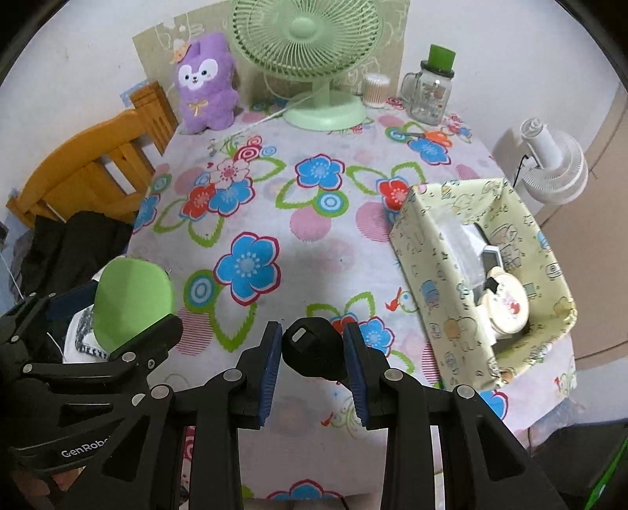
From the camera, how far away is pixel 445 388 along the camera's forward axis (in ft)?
0.661

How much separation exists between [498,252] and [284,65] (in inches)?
15.50

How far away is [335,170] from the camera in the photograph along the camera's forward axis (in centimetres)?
35.0

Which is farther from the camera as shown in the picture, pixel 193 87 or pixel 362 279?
pixel 193 87

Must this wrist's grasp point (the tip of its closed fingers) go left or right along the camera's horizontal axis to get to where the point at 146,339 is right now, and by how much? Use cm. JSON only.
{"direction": "left", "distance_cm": 8.3}

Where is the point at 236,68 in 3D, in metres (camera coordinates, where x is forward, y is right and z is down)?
(0.381, -0.167, -0.445)

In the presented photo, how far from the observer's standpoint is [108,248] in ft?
1.906

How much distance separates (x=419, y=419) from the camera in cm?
5.3

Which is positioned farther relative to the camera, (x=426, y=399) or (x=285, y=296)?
(x=285, y=296)

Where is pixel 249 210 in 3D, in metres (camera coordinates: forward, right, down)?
(0.324, -0.087, -0.082)

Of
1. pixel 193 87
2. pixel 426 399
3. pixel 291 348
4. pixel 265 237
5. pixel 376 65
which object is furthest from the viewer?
pixel 376 65

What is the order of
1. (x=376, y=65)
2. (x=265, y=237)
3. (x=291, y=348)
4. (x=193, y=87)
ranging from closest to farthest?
1. (x=291, y=348)
2. (x=265, y=237)
3. (x=193, y=87)
4. (x=376, y=65)

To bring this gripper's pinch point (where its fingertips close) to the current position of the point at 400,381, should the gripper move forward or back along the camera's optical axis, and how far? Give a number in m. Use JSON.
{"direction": "back", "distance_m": 0.059}

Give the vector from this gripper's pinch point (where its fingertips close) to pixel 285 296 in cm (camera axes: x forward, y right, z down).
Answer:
(13.9, -3.1, -0.5)

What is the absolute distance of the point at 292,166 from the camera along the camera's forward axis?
35.7 cm

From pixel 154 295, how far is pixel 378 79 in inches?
21.52

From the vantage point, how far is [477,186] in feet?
0.697

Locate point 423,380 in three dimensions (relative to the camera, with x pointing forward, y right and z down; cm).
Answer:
(22.0, 12.0, 12.1)

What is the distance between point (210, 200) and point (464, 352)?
1.222ft

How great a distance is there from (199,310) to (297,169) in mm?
249

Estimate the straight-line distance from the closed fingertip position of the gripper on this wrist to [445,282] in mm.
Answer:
125

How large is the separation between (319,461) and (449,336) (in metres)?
0.179

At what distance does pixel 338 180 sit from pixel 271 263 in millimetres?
161

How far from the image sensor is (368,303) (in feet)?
0.854

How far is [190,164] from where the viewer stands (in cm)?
38.0

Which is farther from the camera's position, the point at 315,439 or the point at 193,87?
the point at 193,87

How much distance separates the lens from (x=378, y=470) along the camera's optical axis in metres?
0.180
